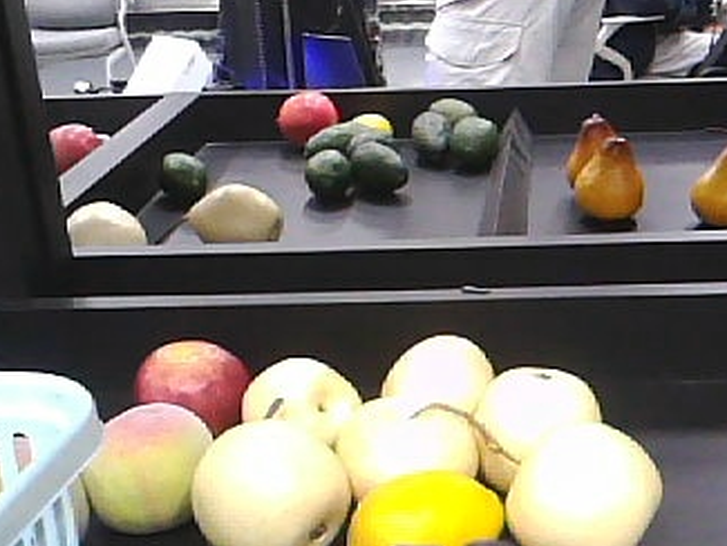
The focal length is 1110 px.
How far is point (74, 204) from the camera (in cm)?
111.4
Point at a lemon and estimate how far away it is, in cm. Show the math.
Pixel: (421, 518)
Endpoints: (350, 530), (504, 522)
Span in the image = √((504 - 350)² + (530 - 522)²) = 154 px
Physical span ≈ 8.3 cm
Depth = focal length · physical span / span in the image = 1110 · 8.3 / 154 = 59.8 cm
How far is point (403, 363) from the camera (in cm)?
72.2
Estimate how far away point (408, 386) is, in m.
0.701
